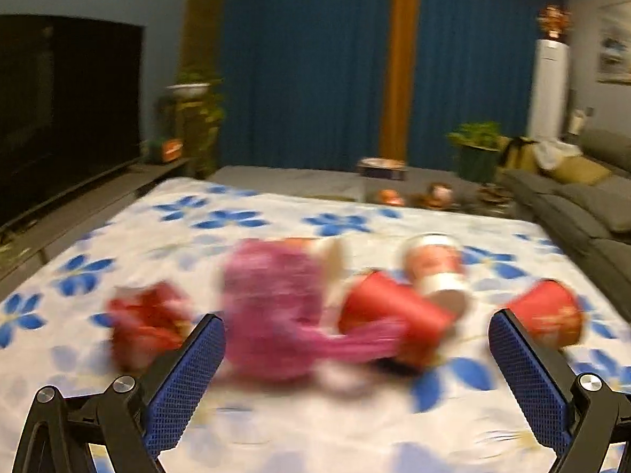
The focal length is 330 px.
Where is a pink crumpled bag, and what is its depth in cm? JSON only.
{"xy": [271, 308], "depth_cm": 21.3}
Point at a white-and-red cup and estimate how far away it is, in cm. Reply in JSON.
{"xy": [436, 271], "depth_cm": 29.7}
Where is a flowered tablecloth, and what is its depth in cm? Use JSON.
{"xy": [308, 463], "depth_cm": 16.6}
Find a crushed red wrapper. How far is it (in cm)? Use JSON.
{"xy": [148, 324], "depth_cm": 18.8}
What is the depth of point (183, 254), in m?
0.38
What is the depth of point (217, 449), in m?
0.16
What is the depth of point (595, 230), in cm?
137.1
